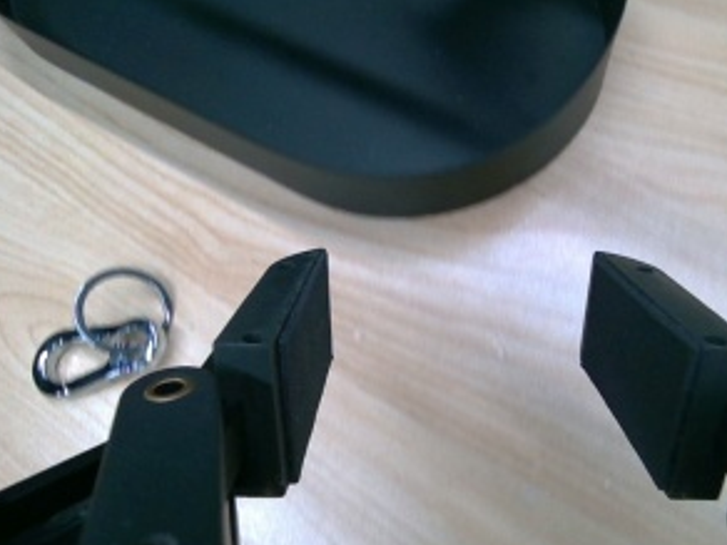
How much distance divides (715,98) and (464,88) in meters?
0.090

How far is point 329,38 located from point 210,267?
10.6cm

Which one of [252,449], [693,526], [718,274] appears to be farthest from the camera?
[718,274]

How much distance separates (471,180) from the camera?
0.170 meters

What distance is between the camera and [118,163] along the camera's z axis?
0.748ft

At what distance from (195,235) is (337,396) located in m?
0.083

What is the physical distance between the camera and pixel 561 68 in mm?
197

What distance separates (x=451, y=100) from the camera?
203mm

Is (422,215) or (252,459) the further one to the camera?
(422,215)

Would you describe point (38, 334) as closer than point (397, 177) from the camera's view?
No

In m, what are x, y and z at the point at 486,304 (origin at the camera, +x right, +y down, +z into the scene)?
(0.040, 0.011, 0.173)

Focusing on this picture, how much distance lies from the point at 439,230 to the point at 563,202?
0.044m

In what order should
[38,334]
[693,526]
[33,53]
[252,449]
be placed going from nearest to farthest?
1. [252,449]
2. [693,526]
3. [38,334]
4. [33,53]

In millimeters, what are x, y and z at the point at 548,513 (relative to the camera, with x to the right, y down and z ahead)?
(53, 69, 149)

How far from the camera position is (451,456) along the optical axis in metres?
0.160

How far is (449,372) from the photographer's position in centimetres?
16.9

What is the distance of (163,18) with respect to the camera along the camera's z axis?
249mm

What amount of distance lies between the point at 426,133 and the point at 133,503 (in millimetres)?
171

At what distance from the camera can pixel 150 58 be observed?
0.797ft

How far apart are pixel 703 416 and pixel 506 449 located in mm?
92

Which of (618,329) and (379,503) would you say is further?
(379,503)

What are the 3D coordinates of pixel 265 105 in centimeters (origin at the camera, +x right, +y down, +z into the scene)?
(-3.9, -6.7, 22.1)

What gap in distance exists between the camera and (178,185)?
0.713 ft
